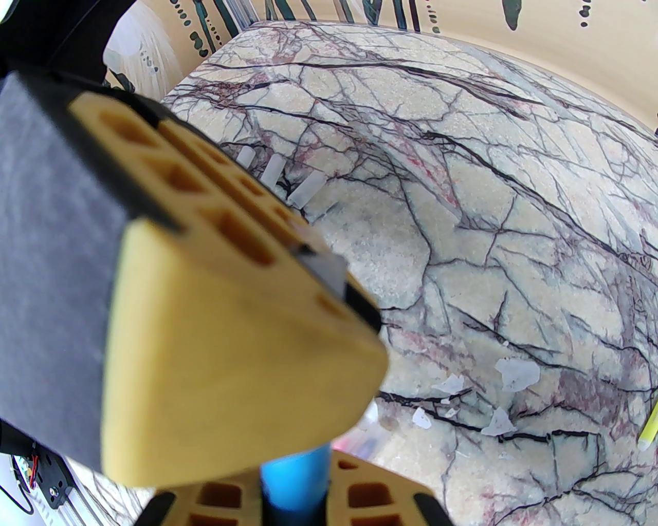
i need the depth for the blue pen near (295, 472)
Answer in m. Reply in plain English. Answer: It's 0.057 meters away.
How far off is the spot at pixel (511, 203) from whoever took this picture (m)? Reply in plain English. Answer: Roughly 0.240 meters from the viewpoint.
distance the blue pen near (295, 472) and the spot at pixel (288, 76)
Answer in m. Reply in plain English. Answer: 0.455 meters or so.
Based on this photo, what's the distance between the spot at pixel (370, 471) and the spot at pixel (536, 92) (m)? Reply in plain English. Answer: It comes to 0.416 meters.
